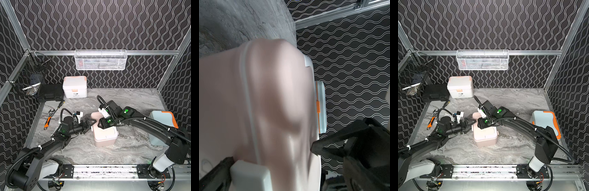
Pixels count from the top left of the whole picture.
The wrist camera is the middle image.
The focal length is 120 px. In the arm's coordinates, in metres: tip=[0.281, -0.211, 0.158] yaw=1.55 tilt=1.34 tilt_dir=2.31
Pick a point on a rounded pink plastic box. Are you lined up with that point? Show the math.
Rounded pink plastic box: pixel (207, 108)
Where the gripper would land if lowered vertically: (290, 164)
Gap right in the image ≈ -0.030 m
Gap up in the image ≈ 0.042 m
Image right, in the arm's axes = (cos(yaw), sin(yaw)) = (cos(1.55), sin(1.55)) = (0.021, 1.000)
Image up, in the arm's axes = (-sin(yaw), cos(yaw)) = (-1.000, 0.021)
Move = gap right × image right + gap up × image up = -0.030 × (0.021, 1.000) + 0.042 × (-1.000, 0.021) = (-0.043, -0.029) m
New position = tip + move = (0.281, -0.211) + (-0.043, -0.029) = (0.238, -0.240) m
Distance to move = √((-0.043)² + (-0.029)²) = 0.052 m
Lined up (within 0.02 m)? 0.052 ≥ 0.02, so no
